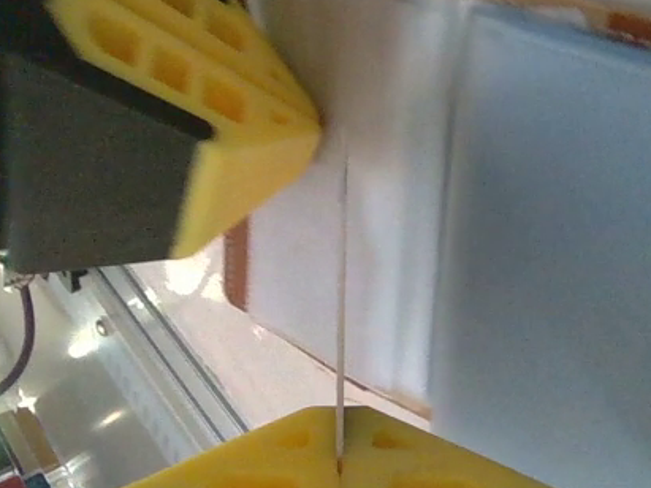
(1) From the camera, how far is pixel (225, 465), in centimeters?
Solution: about 7.3 cm
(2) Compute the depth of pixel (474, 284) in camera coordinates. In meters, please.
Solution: about 0.131 m
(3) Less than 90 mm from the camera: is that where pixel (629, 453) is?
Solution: nope
